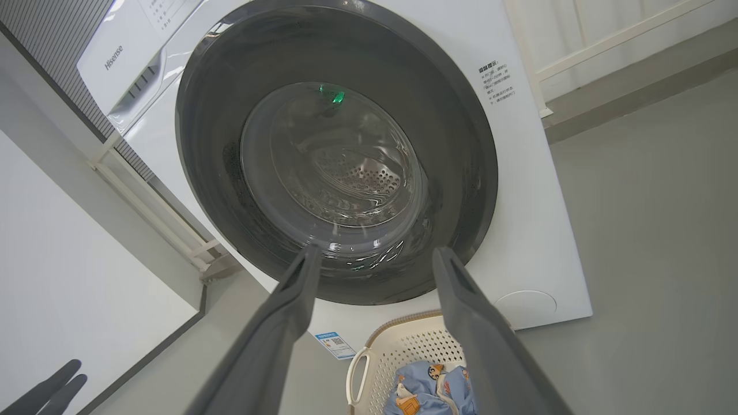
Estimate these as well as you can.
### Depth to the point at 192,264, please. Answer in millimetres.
1729 millimetres

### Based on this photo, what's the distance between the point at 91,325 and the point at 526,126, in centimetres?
187.8 centimetres

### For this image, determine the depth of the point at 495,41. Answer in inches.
11.7 inches

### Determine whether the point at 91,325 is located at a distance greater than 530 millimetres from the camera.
yep

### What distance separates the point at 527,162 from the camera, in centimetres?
35.9 centimetres

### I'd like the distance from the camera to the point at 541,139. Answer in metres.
0.341 metres

